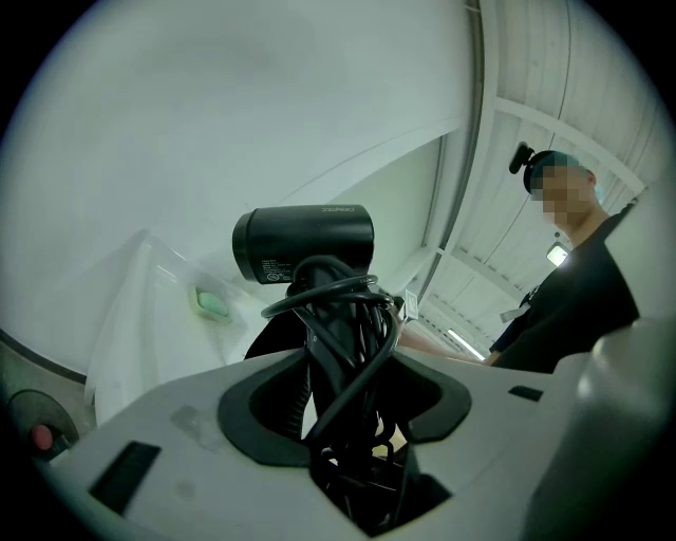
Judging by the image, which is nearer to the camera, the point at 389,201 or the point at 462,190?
the point at 389,201

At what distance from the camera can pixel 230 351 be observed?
0.35m

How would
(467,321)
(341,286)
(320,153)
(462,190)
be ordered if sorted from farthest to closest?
(467,321) > (462,190) > (320,153) > (341,286)

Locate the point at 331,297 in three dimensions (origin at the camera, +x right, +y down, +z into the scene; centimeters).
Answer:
(-0.5, 1.7, 9.7)

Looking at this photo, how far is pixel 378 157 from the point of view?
1.714 ft

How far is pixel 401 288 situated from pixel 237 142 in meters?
2.10

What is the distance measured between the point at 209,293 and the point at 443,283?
11.217 feet

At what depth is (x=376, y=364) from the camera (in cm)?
8.2

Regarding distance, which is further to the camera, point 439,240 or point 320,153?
point 439,240

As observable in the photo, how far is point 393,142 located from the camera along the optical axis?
514 mm

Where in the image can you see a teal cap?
(557,160)

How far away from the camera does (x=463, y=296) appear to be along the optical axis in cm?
254.1

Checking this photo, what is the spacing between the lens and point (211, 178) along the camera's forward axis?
0.26m

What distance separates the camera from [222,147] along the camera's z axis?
0.23 m

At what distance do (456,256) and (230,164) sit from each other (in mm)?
2576

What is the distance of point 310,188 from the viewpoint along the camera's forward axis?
0.43 m

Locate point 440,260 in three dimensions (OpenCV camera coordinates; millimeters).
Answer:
(1592, -144, 2266)

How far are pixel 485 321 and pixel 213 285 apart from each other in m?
3.89
